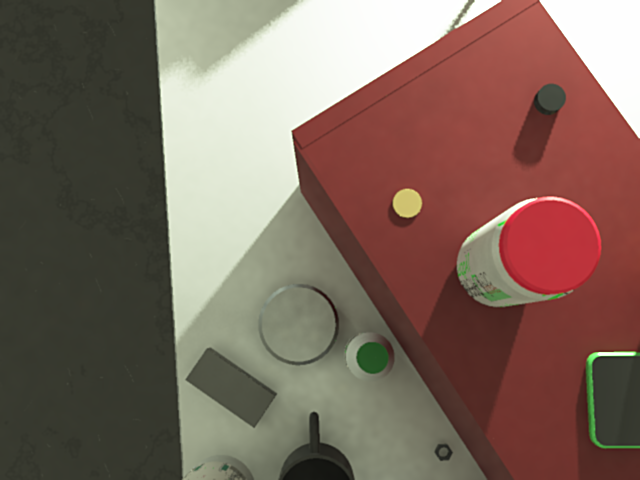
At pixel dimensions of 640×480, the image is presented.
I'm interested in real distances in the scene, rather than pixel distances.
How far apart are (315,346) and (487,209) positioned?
252mm

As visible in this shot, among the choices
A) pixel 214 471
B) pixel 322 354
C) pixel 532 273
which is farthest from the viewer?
pixel 322 354

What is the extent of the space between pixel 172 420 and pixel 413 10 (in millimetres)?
964

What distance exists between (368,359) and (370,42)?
1.220 feet

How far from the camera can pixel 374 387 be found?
2.496ft

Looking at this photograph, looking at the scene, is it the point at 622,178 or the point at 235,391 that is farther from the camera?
the point at 235,391

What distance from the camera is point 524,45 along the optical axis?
59.3 cm

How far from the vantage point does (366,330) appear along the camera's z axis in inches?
30.27

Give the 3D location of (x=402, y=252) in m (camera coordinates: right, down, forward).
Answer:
(0.067, 0.010, 0.570)

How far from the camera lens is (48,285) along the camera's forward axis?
1458mm

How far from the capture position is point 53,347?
1.44m

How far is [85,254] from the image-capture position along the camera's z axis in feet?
4.81

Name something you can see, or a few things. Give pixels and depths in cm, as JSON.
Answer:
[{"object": "jar", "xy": [530, 253], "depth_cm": 42.6}, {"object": "coin", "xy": [407, 203], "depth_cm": 57.3}]

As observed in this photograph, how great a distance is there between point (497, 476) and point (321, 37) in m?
0.51

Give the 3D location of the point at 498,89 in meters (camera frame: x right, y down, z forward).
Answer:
(0.149, -0.126, 0.588)

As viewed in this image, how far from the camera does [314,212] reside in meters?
0.78

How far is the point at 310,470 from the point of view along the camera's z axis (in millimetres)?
745
